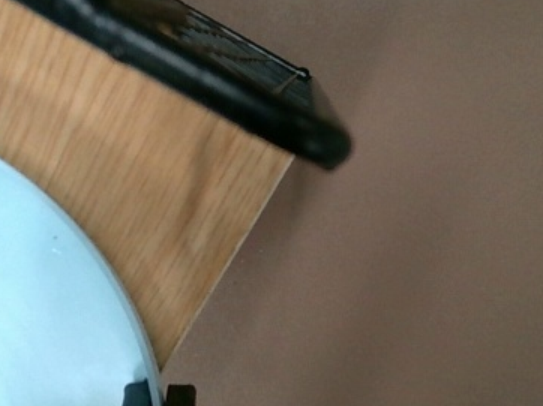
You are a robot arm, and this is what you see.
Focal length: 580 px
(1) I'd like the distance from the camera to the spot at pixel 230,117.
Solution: Roughly 2.1 inches.
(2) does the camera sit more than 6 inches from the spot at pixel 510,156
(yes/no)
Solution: Yes.
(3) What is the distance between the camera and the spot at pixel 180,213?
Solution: Roughly 5.8 inches.
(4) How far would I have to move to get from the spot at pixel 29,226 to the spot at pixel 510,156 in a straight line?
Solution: Roughly 9.3 inches.
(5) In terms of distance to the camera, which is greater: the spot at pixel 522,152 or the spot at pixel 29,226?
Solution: The spot at pixel 522,152.
